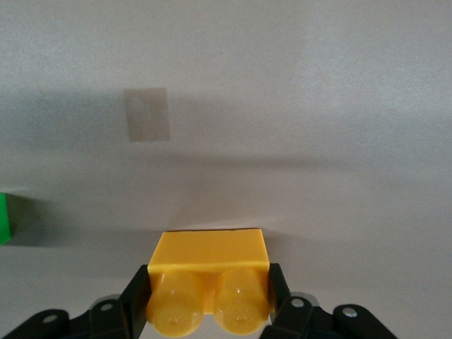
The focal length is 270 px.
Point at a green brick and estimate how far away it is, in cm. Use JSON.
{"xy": [5, 219], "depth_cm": 16.5}
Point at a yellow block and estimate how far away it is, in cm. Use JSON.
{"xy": [210, 272], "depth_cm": 13.9}
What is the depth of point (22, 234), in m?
0.17
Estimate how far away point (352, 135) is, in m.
0.16
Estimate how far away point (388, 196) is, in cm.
17.1
